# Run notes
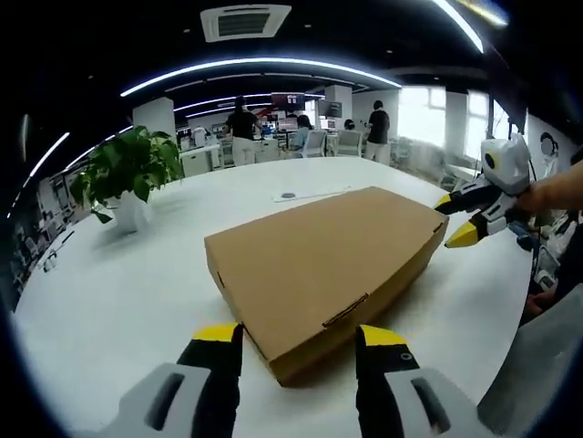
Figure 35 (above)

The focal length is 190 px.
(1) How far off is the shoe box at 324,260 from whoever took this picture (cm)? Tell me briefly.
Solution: It's roughly 15.1cm from the lens.
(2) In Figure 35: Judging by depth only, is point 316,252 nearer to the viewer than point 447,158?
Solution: yes
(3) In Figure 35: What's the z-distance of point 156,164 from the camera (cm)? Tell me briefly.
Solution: The depth is 38.3cm.
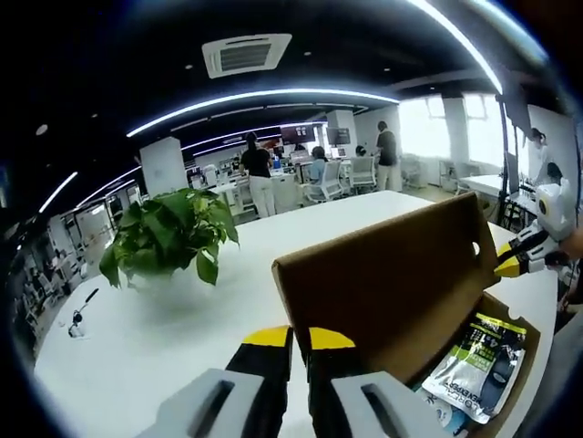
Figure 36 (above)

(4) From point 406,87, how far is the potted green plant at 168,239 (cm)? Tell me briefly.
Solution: roughly 536.1cm
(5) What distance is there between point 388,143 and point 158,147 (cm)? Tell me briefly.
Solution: Roughly 563.4cm in a straight line.
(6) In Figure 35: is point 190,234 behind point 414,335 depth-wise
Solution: yes
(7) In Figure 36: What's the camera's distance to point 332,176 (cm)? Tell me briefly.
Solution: Estimated at 272.4cm.
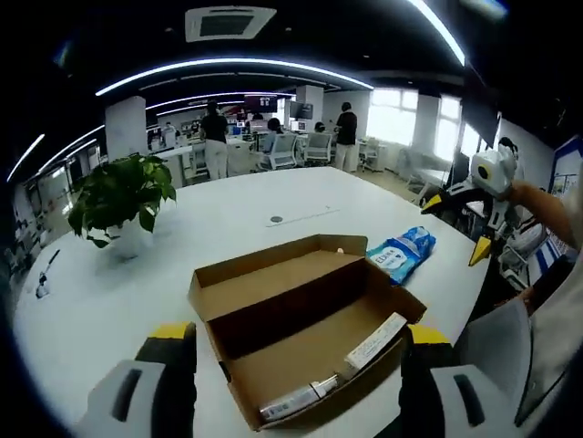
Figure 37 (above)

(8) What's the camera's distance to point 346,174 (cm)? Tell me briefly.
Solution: Depth: 116.5cm.
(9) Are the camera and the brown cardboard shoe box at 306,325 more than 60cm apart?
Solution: no
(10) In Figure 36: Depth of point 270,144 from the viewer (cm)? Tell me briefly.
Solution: Its depth is about 546.0cm.
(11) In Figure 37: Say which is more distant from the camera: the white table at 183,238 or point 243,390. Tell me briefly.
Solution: The white table at 183,238 is further.
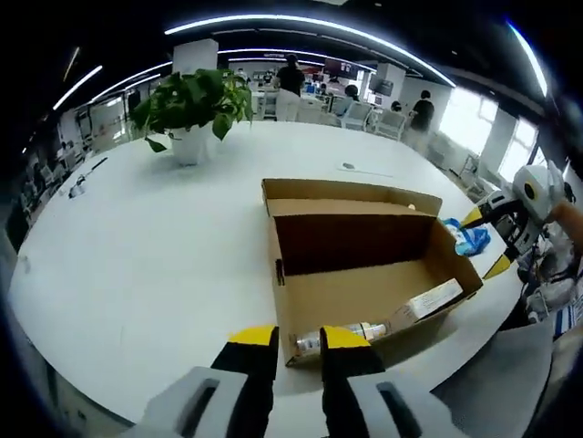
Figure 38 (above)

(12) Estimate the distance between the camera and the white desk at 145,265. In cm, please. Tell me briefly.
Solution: Approximately 23.7cm.
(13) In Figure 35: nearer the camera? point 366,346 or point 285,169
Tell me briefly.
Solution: Point 366,346 is nearer the lens.
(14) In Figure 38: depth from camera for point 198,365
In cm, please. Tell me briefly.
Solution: Roughly 16.3cm from the viewpoint.
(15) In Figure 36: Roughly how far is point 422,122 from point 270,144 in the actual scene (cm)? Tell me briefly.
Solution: Roughly 448.7cm.
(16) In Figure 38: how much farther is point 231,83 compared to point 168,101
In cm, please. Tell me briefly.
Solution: By about 10.1cm.
